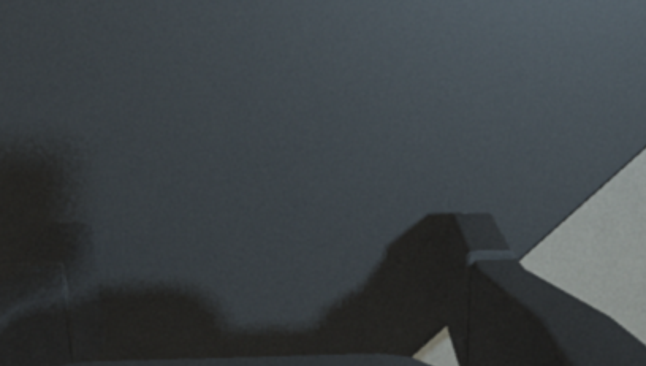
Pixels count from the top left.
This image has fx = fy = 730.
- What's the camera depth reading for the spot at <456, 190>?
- 14.6 centimeters
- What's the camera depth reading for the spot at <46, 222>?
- 14.8 centimeters
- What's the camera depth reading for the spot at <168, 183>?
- 14.5 centimeters
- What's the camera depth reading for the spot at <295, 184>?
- 14.5 centimeters
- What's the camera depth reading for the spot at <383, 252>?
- 15.1 centimeters
